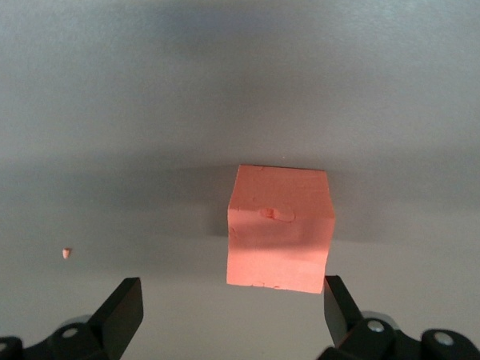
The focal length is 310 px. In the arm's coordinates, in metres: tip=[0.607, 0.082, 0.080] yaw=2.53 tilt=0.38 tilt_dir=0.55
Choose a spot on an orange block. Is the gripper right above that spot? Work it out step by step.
Orange block: at (281, 219)
Spot straight below the gripper: (244, 242)
Error right in the image ≈ 0.023 m
Error up in the image ≈ 0.018 m
Image right, in the arm's axes = (cos(yaw), sin(yaw)) = (cos(2.53), sin(2.53)) = (-0.819, 0.574)
Image up, in the arm's axes = (-sin(yaw), cos(yaw)) = (-0.574, -0.819)
Move = error right × image right + error up × image up = 0.023 × (-0.819, 0.574) + 0.018 × (-0.574, -0.819) = (-0.029, -0.002) m
Target = tip + move = (0.607, 0.082) + (-0.029, -0.002) = (0.578, 0.080) m
Length of the move = √((-0.029)² + (-0.002)²) = 0.029 m
Lined up (within 0.02 m)? 0.029 ≥ 0.02, so no
